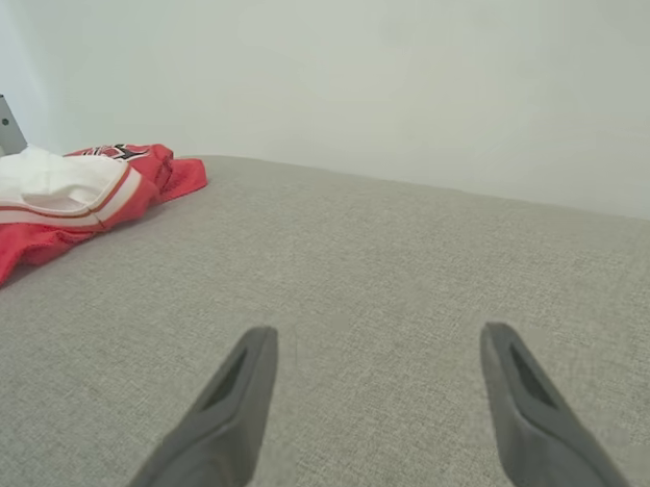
How distant is the plain pale wall near column 521, row 37 from the point at column 448, row 457, in centimetres?
Answer:
About 44.2 cm.
Distance to the point at column 433, row 153 exceeds distance to the plain pale wall near column 521, row 37 by how much, in centimetres?
Answer:
About 11.1 cm.
Which lies at a shorter distance from the camera: the point at column 26, row 354 or the point at column 464, row 82?
Answer:
The point at column 26, row 354.
Estimate depth: the point at column 448, row 457. Give it in centimetres.
Answer:
About 18.5 cm.
Let me know the depth of the point at column 455, row 223. Give it in centimetres.
Answer:
About 36.6 cm.
Distance from camera to the point at column 338, row 340: does it exceed 11 cm? (yes/no)
Answer:
Yes.
